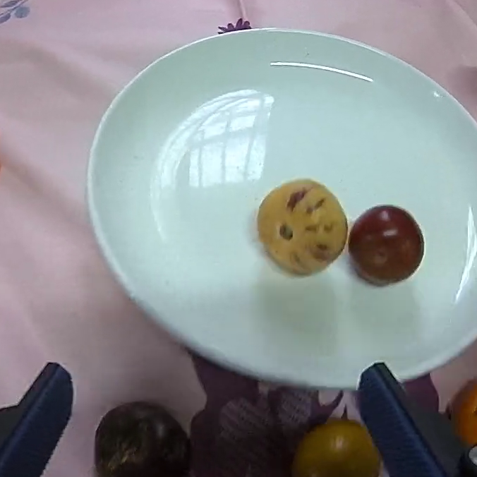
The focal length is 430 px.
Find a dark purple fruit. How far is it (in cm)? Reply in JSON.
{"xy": [142, 446], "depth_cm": 17.0}
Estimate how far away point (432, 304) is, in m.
0.216
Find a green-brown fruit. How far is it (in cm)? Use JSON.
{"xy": [336, 463], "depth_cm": 15.7}
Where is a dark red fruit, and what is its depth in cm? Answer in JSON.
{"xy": [385, 245], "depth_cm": 19.6}
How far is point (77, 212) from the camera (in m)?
0.245
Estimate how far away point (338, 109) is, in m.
0.286
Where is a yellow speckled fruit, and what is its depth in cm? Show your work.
Location: (303, 225)
Edge pixels: (280, 185), (323, 270)
Span in pixels = sqrt((323 - 280)^2 + (270 - 185)^2) = 95 px
Actual span ≈ 4.9 cm
Distance = focal length * actual span / span in pixels = 430 * 4.9 / 95 = 22.2 cm
